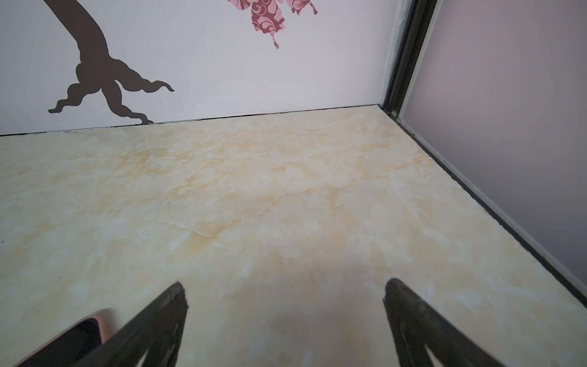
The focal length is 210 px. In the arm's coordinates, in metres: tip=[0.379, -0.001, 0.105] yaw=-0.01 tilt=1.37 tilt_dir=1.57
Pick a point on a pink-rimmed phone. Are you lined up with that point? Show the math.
Pink-rimmed phone: pixel (79, 333)
Going straight down, the gripper lands at: (288, 353)
Gap right in the picture ≈ -0.158 m
Gap up in the picture ≈ 0.011 m
Picture right, in the arm's axes = (cos(yaw), sin(yaw)) = (cos(-0.01), sin(-0.01)) = (1.000, -0.010)
Picture up, in the arm's axes = (-sin(yaw), cos(yaw)) = (0.010, 1.000)
Move = gap right · picture right + gap up · picture up = -0.158 · (1.000, -0.010) + 0.011 · (0.010, 1.000) = (-0.158, 0.013) m
Goal = tip + move = (0.379, -0.001) + (-0.158, 0.013) = (0.221, 0.012) m
Length of the move = √((-0.158)² + 0.013²) = 0.159 m
Lined up (within 0.02 m)? 0.159 ≥ 0.02, so no
